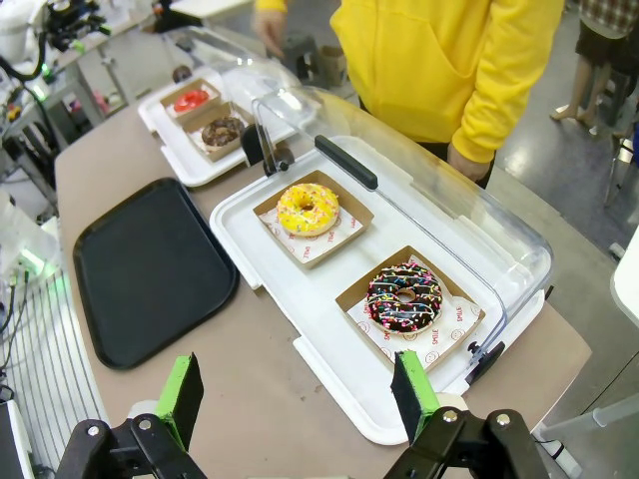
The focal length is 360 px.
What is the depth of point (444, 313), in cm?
42.7
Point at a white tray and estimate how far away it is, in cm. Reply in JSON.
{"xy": [355, 374], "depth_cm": 41.4}
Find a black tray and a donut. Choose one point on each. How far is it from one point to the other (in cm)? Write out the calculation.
Black tray: pixel (154, 271), depth ≈ 55.3 cm
Donut: pixel (409, 281), depth ≈ 43.2 cm
Offset across the image ≈ 38.3 cm
Depth offset = 55.3 - 43.2 = 12.1 cm
Total distance = sqrt(offset across the image^2 + depth offset^2) = sqrt(38.3^2 + 12.1^2) = 40.2 cm
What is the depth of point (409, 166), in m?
0.368
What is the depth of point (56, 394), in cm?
54.7
